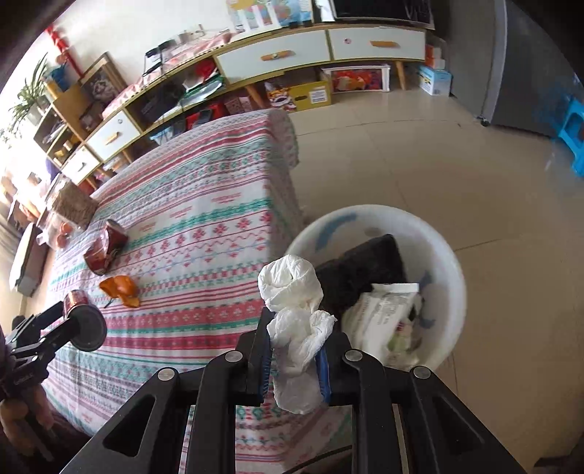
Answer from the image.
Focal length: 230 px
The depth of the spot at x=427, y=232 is 8.1in.
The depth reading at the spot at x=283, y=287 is 4.8in.
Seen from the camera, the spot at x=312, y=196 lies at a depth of 25.1in.
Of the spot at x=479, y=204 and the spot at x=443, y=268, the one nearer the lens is the spot at x=443, y=268.
